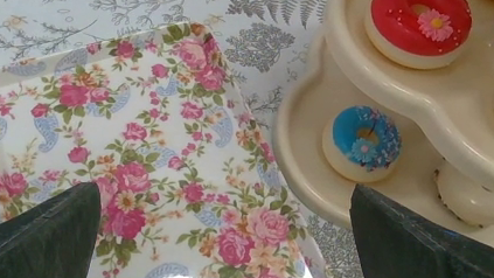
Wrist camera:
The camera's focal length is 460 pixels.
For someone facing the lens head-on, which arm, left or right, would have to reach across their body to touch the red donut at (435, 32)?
right

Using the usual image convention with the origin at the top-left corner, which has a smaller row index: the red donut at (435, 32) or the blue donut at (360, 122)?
the red donut

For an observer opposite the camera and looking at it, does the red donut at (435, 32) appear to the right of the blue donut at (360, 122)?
no

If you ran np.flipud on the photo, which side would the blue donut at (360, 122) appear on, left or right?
right

